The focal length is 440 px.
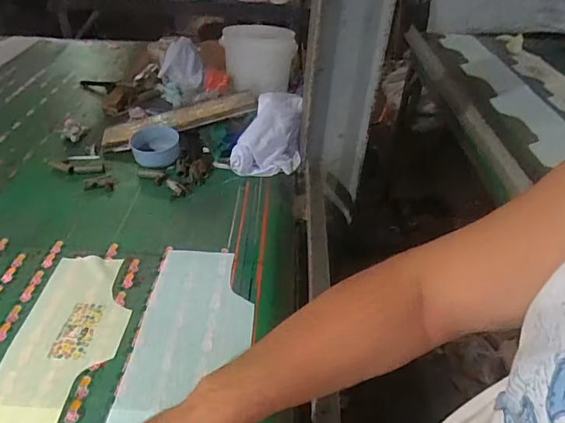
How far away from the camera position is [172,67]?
1313 mm

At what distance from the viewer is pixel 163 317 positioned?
0.703m

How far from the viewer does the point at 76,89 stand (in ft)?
4.471

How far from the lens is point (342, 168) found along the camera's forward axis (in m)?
1.151

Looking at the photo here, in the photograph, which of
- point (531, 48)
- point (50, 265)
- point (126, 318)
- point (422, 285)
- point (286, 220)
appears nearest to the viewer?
point (422, 285)

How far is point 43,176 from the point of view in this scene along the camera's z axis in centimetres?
100.8

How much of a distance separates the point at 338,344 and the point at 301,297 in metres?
0.501

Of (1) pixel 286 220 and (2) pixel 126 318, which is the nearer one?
(2) pixel 126 318

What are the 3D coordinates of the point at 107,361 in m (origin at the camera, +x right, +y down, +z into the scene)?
(-0.252, 0.216, 0.635)

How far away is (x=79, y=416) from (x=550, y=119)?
147.6 cm

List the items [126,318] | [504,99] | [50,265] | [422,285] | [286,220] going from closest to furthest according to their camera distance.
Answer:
[422,285] → [126,318] → [50,265] → [286,220] → [504,99]

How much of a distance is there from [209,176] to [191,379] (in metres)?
0.509

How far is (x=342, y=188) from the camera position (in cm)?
119.9

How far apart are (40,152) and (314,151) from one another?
0.659 metres

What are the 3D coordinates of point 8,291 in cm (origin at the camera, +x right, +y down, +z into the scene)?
(-45.6, 13.3, 73.6)

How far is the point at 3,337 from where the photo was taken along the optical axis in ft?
2.166

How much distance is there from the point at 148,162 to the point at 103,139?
0.560 ft

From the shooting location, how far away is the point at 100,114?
126.5cm

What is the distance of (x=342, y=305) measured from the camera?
1.382 ft

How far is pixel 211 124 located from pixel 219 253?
43.2cm

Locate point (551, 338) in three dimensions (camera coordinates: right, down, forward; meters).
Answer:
(0.179, 0.085, 0.294)

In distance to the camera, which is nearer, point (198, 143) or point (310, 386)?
point (310, 386)
